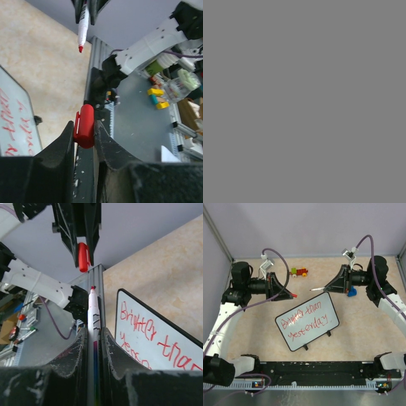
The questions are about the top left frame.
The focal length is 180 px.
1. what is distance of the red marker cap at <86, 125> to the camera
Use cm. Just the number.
12.8
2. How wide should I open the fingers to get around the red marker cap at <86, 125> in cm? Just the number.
1.3
